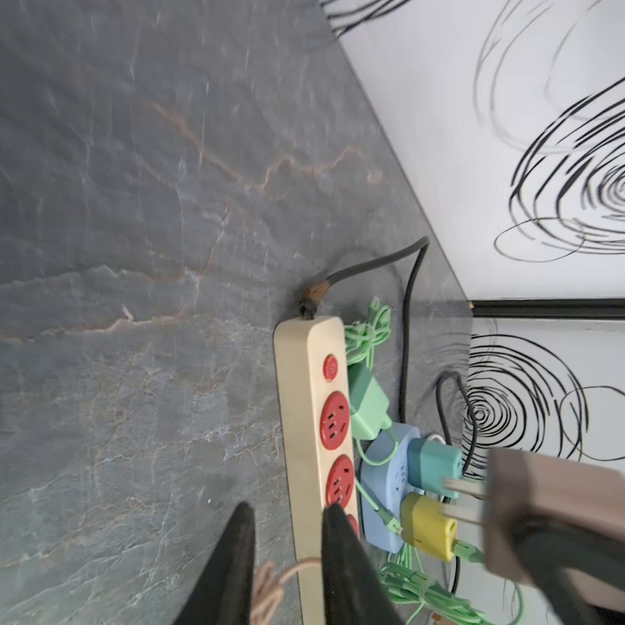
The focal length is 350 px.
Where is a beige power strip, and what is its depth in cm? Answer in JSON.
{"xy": [309, 344], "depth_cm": 22.1}
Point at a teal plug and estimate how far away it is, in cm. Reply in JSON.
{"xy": [368, 400], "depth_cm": 28.4}
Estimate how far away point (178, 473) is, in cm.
17.8
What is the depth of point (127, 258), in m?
0.155
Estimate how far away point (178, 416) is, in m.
0.177
